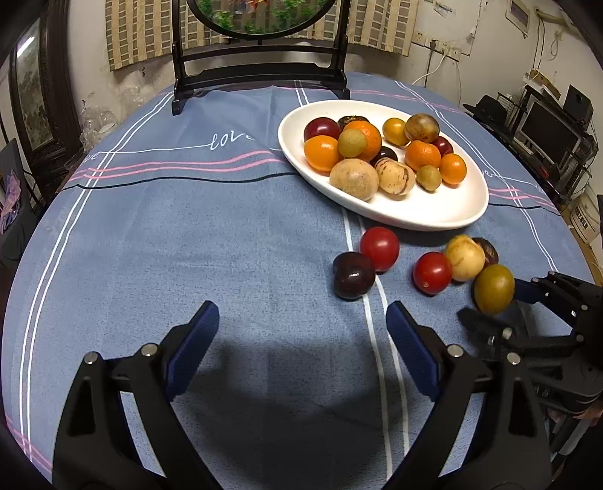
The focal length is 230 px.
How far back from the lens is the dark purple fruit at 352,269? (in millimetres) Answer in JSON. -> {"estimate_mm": 142}
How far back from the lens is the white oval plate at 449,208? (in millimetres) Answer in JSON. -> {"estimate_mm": 214}
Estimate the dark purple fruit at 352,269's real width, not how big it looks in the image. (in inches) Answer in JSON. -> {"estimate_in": 1.1}
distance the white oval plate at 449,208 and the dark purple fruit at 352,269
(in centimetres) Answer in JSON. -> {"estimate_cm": 15.6}
